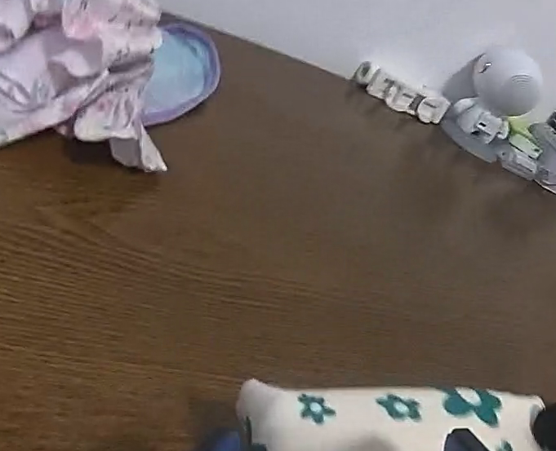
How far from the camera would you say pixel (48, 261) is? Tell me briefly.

Around 10 inches.

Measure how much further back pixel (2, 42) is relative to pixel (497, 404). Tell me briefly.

About 4 inches.

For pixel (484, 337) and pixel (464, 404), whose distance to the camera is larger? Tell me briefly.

The more distant is pixel (484, 337).

